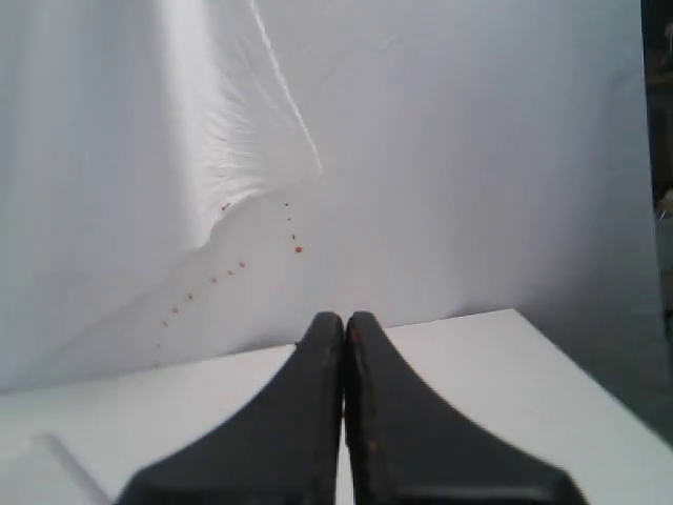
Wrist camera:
> Can you tell me which is farther away, the drops at 298,248 or the spot at pixel 131,22?
drops at 298,248
> what is distance of the spot at pixel 237,217 to the camera
(in cm) Leave out the unit.
71.1
> please estimate depth for the spot at pixel 143,445
(in cm) Leave out the unit.
56.4
> Depth of the spot at pixel 633,426 from the viewer? (in cm) Leave out the unit.
47.1
> What's the range from the camera to the spot at pixel 107,428? (in cm) Leave out the unit.
60.9
> What's the camera depth reading for the spot at pixel 602,182? (in cm) Leave out the unit.
71.2
